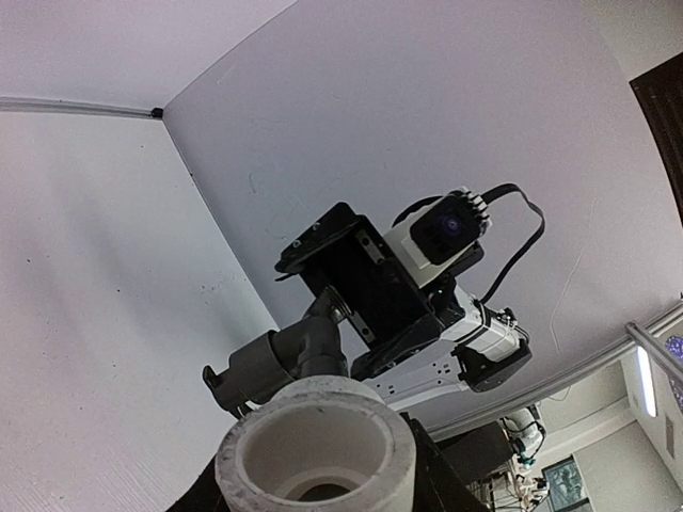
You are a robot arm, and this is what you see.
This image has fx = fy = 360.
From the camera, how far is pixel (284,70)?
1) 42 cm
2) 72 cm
2)
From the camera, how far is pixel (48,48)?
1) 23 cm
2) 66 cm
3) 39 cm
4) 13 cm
3)
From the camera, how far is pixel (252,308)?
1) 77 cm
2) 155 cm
1)
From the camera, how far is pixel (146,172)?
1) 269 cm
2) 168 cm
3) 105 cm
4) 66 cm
4)
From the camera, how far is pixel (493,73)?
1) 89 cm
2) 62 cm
2)
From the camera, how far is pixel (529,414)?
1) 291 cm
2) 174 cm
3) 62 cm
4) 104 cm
2)
